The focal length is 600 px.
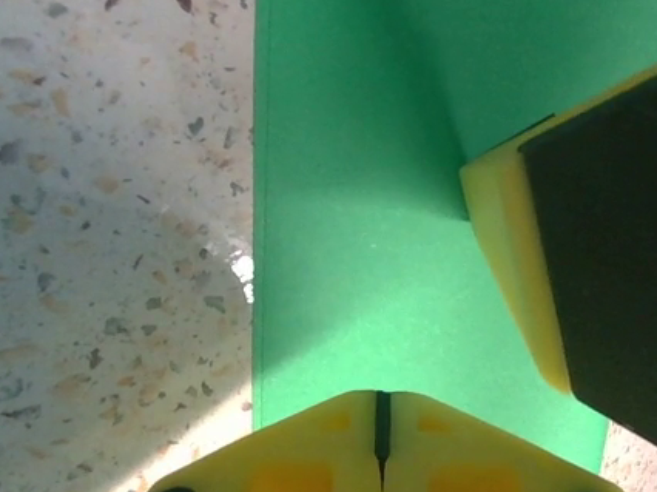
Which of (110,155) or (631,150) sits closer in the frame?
(631,150)

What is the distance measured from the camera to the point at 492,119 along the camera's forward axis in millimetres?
118

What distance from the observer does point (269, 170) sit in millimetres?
94

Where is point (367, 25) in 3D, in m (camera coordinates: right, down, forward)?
(0.007, -0.036, 0.097)

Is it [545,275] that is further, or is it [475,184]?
[475,184]

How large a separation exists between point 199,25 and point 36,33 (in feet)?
0.07

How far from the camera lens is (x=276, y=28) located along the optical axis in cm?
8.8

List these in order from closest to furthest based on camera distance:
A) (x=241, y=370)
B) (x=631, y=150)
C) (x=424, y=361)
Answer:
(x=631, y=150) < (x=241, y=370) < (x=424, y=361)

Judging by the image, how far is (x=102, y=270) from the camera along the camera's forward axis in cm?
8.4

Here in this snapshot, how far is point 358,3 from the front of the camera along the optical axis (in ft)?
0.31

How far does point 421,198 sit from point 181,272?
0.05 metres

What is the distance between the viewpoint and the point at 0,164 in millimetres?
73

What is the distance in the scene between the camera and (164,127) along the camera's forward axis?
0.271 feet

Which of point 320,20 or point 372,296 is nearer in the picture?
point 320,20

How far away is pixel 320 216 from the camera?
0.337ft

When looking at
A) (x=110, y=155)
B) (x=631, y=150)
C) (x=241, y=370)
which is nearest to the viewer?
(x=631, y=150)

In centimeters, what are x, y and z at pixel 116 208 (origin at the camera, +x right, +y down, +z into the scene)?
(-2.8, -0.5, 8.2)

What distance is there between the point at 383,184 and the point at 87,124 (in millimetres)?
51

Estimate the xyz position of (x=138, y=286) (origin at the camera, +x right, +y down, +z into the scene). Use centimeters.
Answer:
(-2.7, 0.5, 8.7)

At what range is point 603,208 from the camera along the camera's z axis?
65 mm
